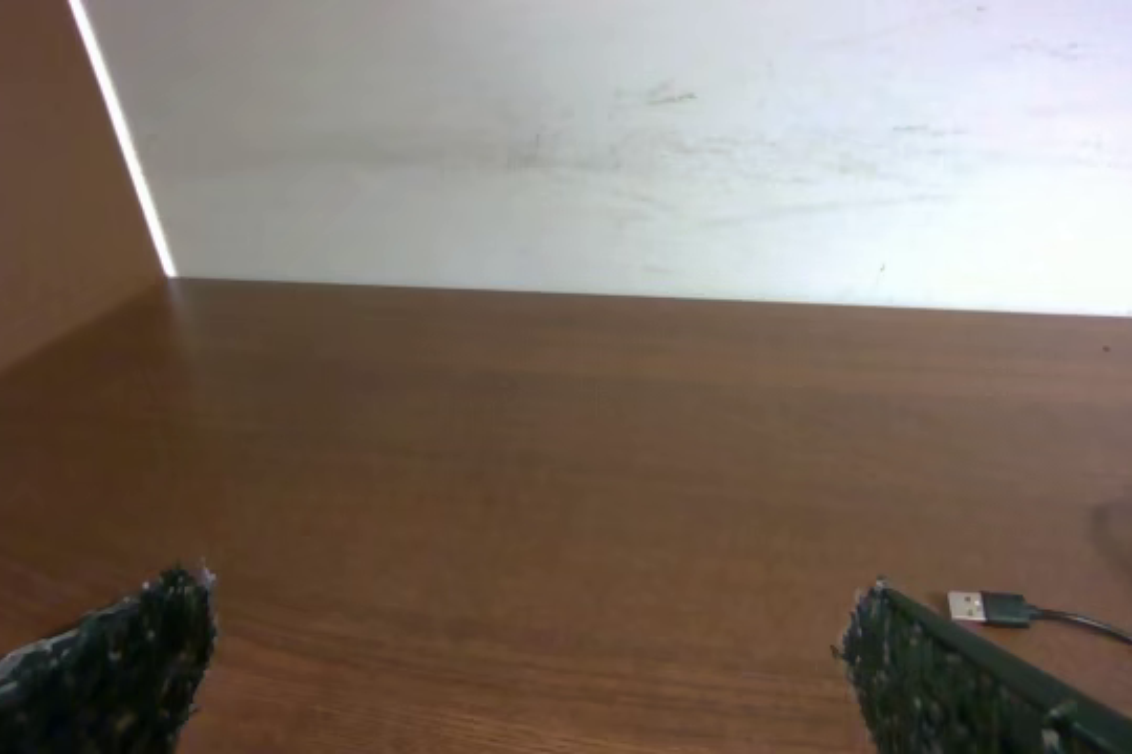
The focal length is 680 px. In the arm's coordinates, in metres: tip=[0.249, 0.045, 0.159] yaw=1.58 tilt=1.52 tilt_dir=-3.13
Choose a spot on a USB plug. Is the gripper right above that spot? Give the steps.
USB plug: at (986, 610)
Where the gripper would land: below the picture
Gap right in the picture ≈ 0.188 m
Gap up in the picture ≈ 0.143 m
Picture right, in the arm's axes = (cos(yaw), sin(yaw)) = (cos(1.58), sin(1.58)) = (-0.009, 1.000)
Picture up, in the arm's axes = (-sin(yaw), cos(yaw)) = (-1.000, -0.009)
Move = gap right × picture right + gap up × picture up = 0.188 × (-0.009, 1.000) + 0.143 × (-1.000, -0.009) = (-0.145, 0.187) m
New position = tip + move = (0.249, 0.045) + (-0.145, 0.187) = (0.104, 0.232) m
Distance to move = √((-0.145)² + 0.187²) = 0.237 m
Lined up (within 0.02 m)? 0.237 ≥ 0.02, so no
